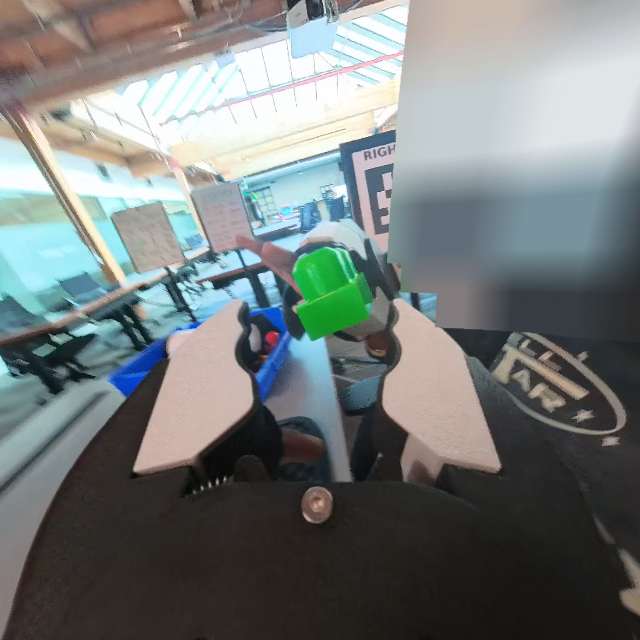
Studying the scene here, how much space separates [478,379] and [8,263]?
247.32 inches

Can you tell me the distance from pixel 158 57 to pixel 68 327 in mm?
3413

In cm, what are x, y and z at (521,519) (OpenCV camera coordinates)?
(3.8, 3.8, 5.1)

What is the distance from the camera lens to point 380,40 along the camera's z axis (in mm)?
4641

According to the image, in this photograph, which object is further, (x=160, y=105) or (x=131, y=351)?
(x=160, y=105)

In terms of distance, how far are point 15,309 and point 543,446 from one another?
3.697 metres

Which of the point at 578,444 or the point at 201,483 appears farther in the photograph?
the point at 578,444

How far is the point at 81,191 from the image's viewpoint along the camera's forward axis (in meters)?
4.842

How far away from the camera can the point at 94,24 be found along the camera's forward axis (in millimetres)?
3021

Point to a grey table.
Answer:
[304, 381]

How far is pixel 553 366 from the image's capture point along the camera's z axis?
23.1 centimetres

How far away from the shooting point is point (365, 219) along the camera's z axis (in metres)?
0.616

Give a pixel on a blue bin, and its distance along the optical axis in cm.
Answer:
[277, 352], 51.7 cm

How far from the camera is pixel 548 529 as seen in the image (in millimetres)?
49

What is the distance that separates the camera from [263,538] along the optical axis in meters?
0.045

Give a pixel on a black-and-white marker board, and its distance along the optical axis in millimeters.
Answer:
(372, 194), 612 millimeters

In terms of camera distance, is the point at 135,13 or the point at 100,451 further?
the point at 135,13

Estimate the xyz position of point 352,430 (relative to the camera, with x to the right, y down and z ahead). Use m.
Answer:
(0.055, 0.185, 0.449)

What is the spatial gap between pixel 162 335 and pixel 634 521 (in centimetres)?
403.7

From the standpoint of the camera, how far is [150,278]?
314.7cm
